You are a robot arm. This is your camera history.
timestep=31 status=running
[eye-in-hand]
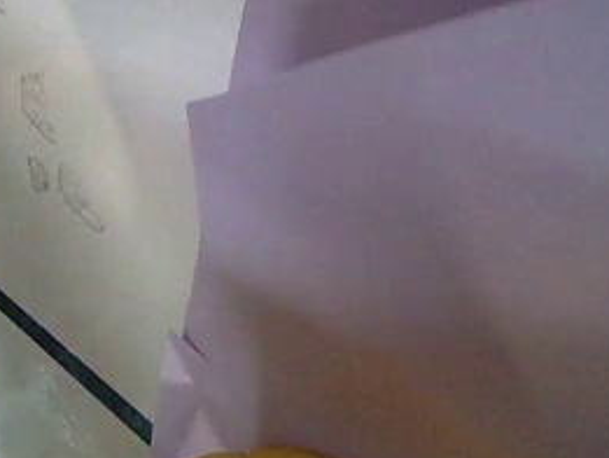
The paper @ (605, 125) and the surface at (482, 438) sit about 2.9 cm from each other.
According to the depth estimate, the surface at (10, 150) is 12.6 cm from the camera.
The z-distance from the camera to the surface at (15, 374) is 14.6 cm.
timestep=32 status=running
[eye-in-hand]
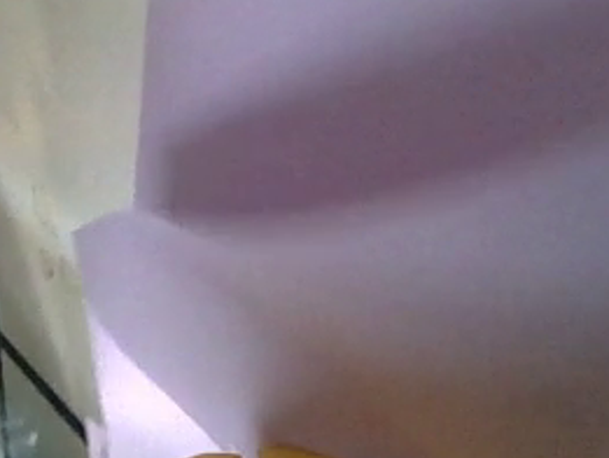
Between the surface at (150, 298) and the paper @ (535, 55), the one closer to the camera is the paper @ (535, 55).
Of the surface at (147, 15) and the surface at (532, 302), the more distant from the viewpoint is the surface at (147, 15).
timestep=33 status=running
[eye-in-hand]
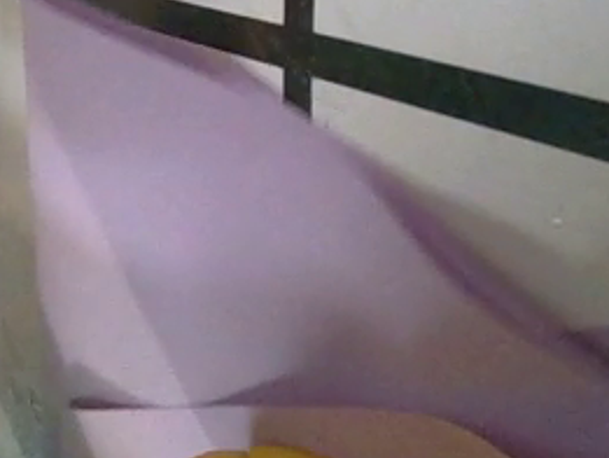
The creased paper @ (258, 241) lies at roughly 9.3 cm from the camera.
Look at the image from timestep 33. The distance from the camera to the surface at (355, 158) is 8.0 cm.
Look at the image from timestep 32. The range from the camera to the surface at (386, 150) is 7.6 cm.
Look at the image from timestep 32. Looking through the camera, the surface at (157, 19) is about 10.3 cm away.
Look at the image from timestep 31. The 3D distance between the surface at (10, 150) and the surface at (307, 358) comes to 6.0 cm.
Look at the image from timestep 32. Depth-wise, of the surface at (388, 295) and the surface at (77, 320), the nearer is the surface at (388, 295).
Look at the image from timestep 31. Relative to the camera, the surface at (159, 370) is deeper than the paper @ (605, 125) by 5.1 cm.
